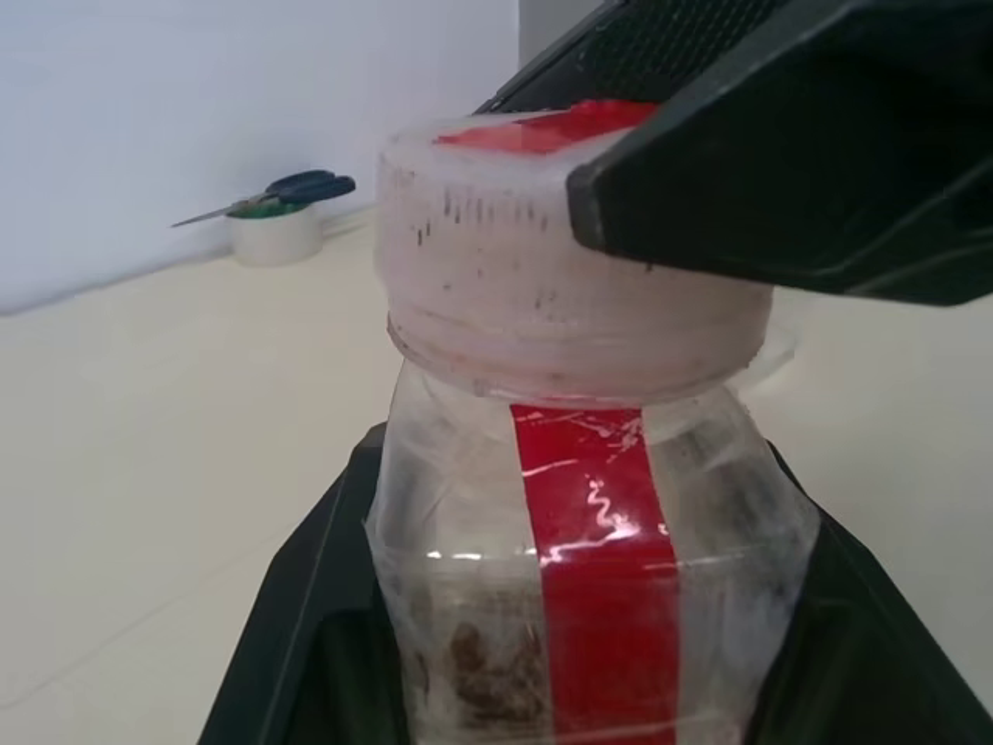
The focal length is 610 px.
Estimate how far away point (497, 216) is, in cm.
5.4
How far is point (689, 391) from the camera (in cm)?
6.0
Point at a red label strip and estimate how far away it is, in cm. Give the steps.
Position in the image: (598, 523)
Edges: (541, 582), (675, 564)
Size in pixels = √((675 − 541)² + (582 − 564)²) = 135 px
Actual size ≈ 1.2 cm
Depth = focal length × actual size ÷ size in pixels = 610 × 1.2 ÷ 135 = 5.4 cm
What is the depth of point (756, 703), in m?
0.062
